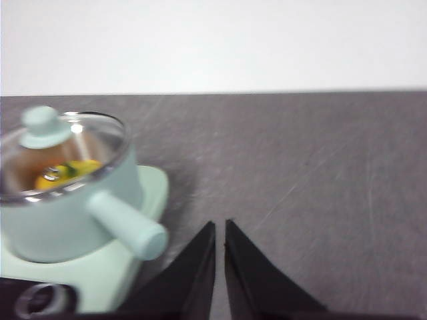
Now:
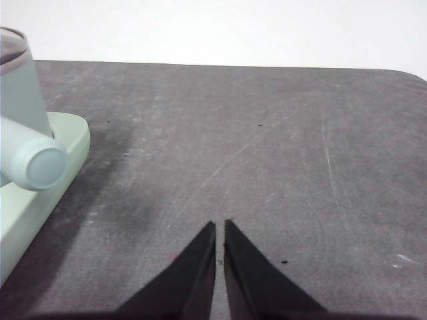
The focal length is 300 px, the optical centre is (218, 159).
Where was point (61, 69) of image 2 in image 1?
[134, 104]
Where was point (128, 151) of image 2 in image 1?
[194, 193]
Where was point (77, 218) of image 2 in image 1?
[162, 255]
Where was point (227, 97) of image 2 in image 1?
[277, 131]
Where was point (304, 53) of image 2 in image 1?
[353, 78]
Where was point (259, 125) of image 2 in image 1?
[307, 163]
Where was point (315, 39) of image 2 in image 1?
[364, 64]
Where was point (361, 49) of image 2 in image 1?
[413, 72]
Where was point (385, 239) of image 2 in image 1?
[414, 287]
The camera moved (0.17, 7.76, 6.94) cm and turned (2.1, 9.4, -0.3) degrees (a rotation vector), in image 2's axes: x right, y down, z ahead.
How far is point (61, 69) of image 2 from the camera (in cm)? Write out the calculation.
Same point in image 1: (134, 104)
Lens distortion: small
Without the rotation = (134, 104) rotated by (-2.1, -9.4, 0.3) degrees = (79, 112)
Parallax in y = 112 - 69 = 43 px
Pixels from centre = 112 - 159 = -47 px
Depth = (focal length * move down - pixels from centre * move ahead) / parallax = (300 * 7.76 - (-47) * 6.94) / 43 = (2328 - (-326.18)) / 43 = 2654.18 / 43 = 61.7 cm
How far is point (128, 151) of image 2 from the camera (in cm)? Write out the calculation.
Same point in image 1: (194, 193)
Lens distortion: small
Without the rotation = (194, 193) rotated by (-2.1, -9.4, 0.3) degrees = (143, 205)
Parallax in y = 205 - 151 = 54 px
Pixels from centre = 205 - 159 = 46 px
Depth = (focal length * move down - pixels from centre * move ahead) / parallax = (300 * 7.76 - 46 * 6.94) / 54 = (2328 - 319.24) / 54 = 2008.76 / 54 = 37.2 cm
